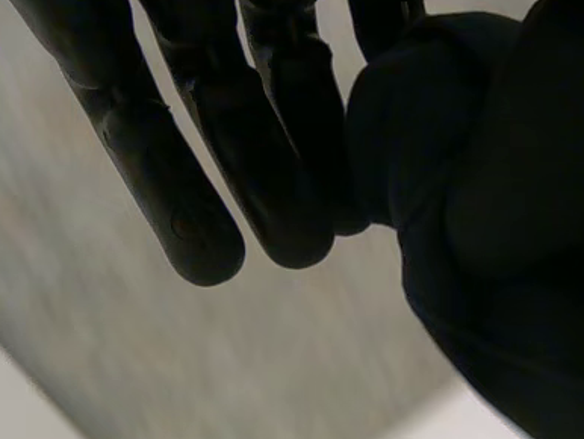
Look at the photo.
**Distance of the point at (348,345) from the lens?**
~55.6 centimeters

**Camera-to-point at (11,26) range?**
~55.7 centimeters

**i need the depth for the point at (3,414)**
~49.8 centimeters

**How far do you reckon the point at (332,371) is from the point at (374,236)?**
~13.5 centimeters

